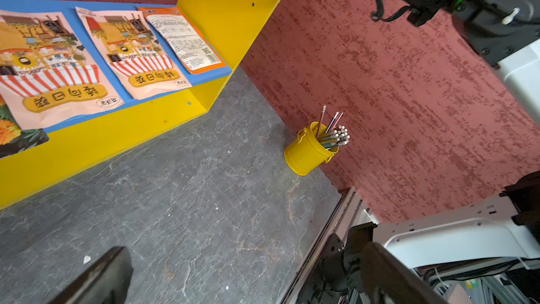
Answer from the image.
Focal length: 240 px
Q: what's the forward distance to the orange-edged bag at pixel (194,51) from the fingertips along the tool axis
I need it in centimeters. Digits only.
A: 42
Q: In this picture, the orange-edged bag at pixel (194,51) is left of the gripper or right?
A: left
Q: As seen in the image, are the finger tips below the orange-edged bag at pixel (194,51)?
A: yes
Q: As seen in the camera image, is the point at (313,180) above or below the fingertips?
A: above
